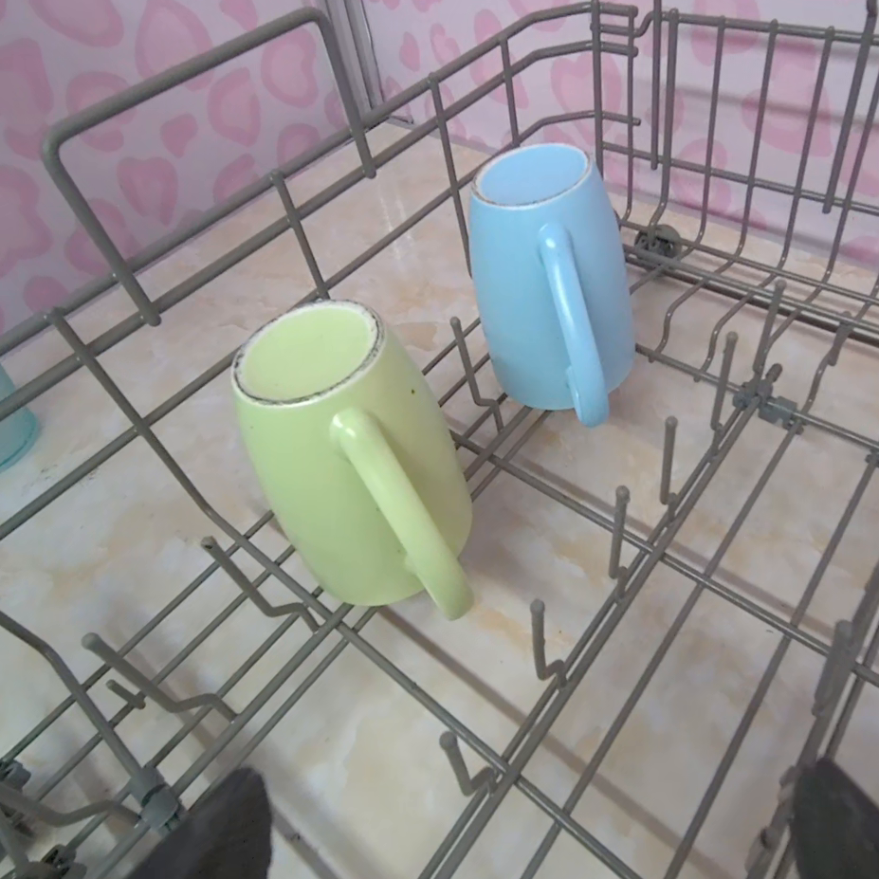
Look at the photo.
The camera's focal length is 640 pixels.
Would a 20 centimetres slot accommodate the cup at (342, 425) widthwise? (yes/no)

yes

Which of these two is further from the camera: the light-blue mug, the cup at (342, 425)?

the light-blue mug

Distance from the cup at (342, 425) to the light-blue mug at (551, 286)? Measure in centimetres. Spell it out.

eleven centimetres

